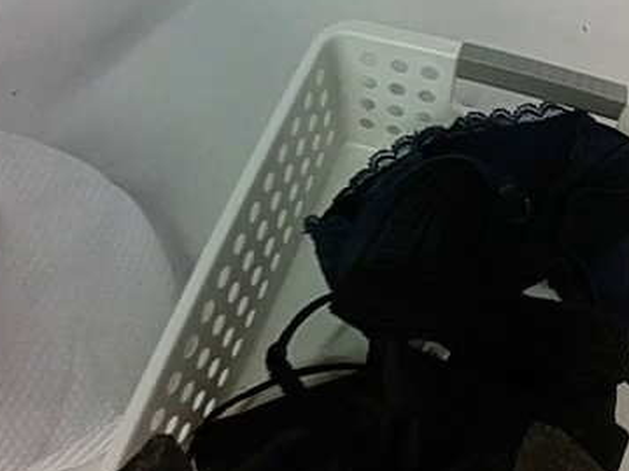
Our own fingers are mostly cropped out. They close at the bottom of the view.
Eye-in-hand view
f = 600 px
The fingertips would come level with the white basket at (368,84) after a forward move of 22.6 cm.
